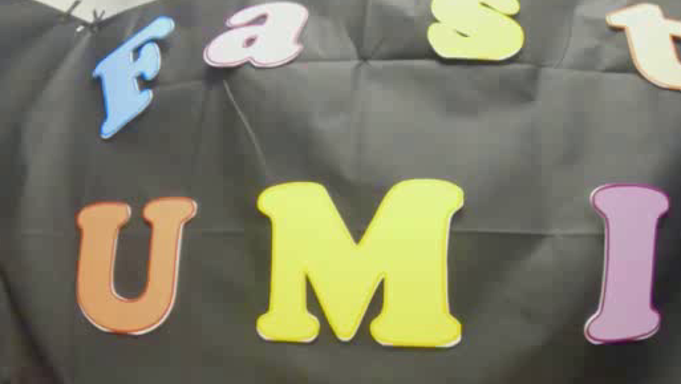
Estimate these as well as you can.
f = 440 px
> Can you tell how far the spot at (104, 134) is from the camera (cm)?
Approximately 99.6 centimetres.
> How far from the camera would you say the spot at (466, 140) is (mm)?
Approximately 819 millimetres.
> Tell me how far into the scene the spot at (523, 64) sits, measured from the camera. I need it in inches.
Approximately 34.3 inches.
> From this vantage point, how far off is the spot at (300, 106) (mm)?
Approximately 896 millimetres.
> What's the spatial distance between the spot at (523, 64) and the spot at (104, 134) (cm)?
Approximately 101.6 centimetres.
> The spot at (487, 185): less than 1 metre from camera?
Yes.
